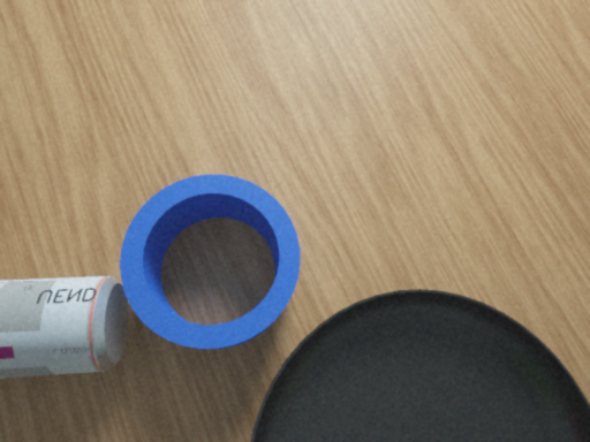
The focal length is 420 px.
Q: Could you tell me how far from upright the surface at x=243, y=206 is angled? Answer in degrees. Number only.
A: 1
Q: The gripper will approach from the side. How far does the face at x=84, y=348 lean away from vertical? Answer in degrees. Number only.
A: 58
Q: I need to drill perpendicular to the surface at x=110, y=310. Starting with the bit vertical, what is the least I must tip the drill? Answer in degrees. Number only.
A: 88
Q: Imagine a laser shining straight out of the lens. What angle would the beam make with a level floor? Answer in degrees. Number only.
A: 72
